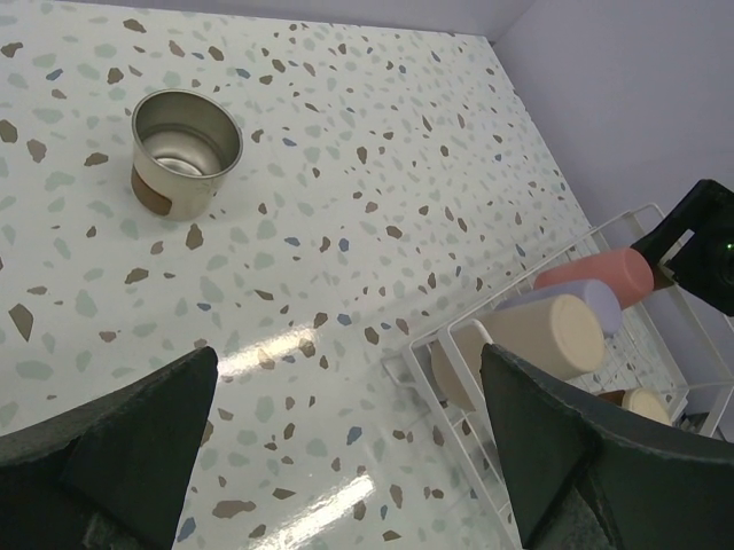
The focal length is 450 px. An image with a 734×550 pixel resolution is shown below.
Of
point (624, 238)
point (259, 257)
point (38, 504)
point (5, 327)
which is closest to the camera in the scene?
point (38, 504)

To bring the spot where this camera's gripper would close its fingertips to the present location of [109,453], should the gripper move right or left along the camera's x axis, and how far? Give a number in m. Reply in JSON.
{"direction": "left", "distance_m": 0.043}

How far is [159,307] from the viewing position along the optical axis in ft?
1.164

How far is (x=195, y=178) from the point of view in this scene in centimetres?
32.1

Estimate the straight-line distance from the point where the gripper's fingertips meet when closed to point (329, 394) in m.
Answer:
0.268

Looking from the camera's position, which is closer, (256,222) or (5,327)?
(5,327)

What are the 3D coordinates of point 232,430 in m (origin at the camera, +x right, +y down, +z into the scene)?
(-0.112, 0.119, 0.350)

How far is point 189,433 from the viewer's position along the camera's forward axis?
123 mm

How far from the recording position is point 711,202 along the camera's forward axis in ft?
1.450

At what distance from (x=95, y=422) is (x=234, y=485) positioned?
288 millimetres

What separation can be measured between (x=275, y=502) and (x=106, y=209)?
27.1 cm

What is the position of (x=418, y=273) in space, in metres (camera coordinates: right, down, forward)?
(0.049, -0.006, 0.508)

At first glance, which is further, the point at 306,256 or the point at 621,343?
the point at 621,343

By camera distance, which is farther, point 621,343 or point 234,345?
point 621,343

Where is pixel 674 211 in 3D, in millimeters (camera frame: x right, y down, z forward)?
(317, -71, 466)

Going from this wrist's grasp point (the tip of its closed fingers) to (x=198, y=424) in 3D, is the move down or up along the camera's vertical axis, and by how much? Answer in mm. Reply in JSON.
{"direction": "down", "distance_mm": 18}

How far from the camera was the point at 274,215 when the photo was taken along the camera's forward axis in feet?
1.442

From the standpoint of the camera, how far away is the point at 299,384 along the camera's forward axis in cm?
39.1

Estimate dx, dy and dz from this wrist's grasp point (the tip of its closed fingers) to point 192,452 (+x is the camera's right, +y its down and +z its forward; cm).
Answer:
(-4.3, 2.5, -2.3)

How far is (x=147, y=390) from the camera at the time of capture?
102 mm

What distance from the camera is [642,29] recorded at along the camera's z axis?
2.138ft

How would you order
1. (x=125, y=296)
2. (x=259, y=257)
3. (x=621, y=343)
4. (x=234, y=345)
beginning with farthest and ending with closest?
(x=621, y=343), (x=259, y=257), (x=234, y=345), (x=125, y=296)

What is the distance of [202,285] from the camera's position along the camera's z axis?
378 millimetres

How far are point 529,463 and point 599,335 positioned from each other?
0.903 ft

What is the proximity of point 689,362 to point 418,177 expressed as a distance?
544mm

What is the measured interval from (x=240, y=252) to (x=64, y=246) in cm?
13.3

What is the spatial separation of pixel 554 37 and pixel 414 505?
2.466 feet
